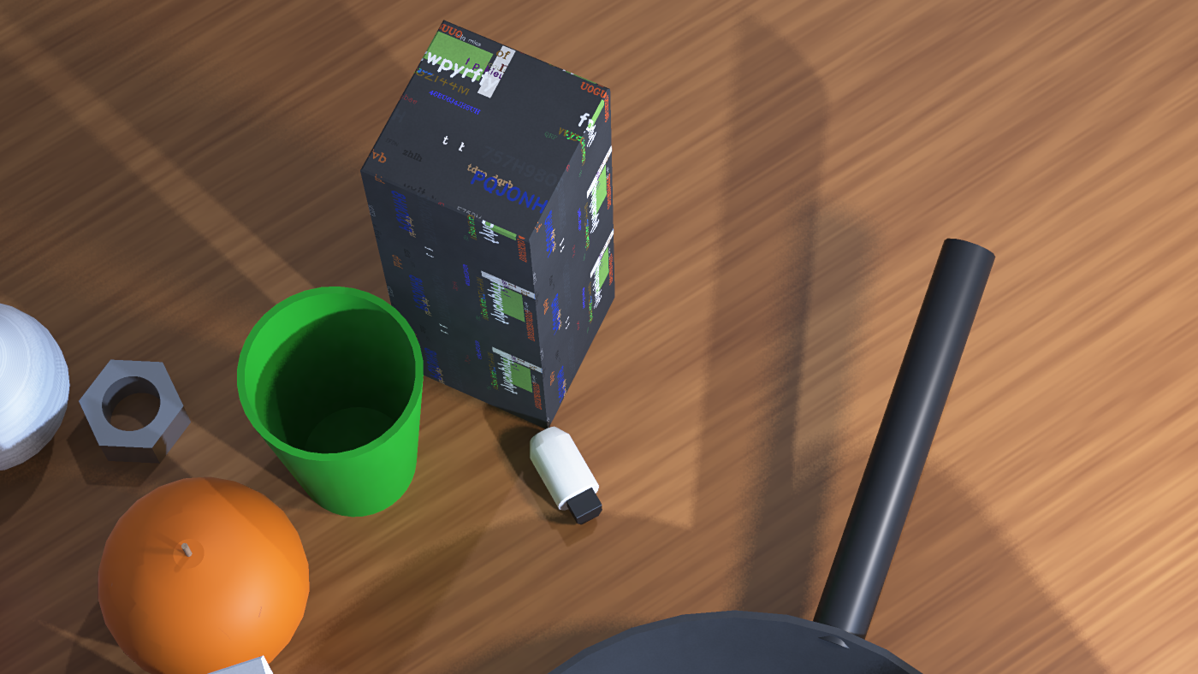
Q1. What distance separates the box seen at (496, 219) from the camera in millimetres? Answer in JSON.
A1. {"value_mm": 943}

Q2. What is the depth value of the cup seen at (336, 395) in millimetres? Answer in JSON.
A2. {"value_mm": 1115}

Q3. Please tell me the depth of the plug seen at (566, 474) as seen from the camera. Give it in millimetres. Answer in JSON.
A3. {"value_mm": 1101}

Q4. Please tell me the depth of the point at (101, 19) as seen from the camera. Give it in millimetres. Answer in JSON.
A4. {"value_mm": 1202}

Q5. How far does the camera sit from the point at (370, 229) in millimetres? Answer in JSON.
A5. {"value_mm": 1162}

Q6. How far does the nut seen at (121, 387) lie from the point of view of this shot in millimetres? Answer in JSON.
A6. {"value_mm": 1124}

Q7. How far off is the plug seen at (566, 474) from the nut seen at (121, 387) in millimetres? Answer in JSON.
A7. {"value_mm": 194}

